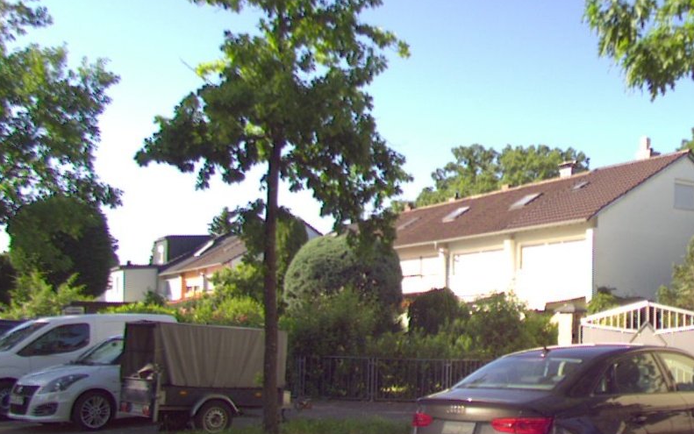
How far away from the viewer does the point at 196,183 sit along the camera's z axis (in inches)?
457

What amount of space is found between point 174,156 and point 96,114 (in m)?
8.34

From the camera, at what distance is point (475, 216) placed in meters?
39.7

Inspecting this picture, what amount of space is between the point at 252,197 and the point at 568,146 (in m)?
65.9

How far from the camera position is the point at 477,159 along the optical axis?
241 feet

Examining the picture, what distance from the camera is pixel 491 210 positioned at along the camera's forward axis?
39115mm

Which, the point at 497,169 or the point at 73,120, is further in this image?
the point at 497,169

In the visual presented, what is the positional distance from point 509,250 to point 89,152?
17.9m

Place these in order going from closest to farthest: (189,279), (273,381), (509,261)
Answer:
(273,381) → (509,261) → (189,279)

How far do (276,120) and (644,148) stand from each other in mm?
27708

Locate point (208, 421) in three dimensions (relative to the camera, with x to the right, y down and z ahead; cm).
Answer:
(-195, 287, 1291)

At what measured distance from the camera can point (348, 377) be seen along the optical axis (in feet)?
61.1

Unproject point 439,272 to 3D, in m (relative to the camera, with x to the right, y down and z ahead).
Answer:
(4.11, 2.38, 38.75)

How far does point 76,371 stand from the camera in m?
14.3

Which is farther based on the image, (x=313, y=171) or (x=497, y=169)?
(x=497, y=169)

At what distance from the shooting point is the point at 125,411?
13310 mm

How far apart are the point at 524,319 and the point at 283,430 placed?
9209 mm

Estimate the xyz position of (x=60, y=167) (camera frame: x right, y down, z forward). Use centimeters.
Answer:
(-685, -113, 2334)

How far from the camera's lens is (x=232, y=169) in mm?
11989

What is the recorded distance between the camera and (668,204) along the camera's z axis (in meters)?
31.7

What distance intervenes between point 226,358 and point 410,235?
3014 centimetres

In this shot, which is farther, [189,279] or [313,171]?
[189,279]

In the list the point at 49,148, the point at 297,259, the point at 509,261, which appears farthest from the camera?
the point at 509,261
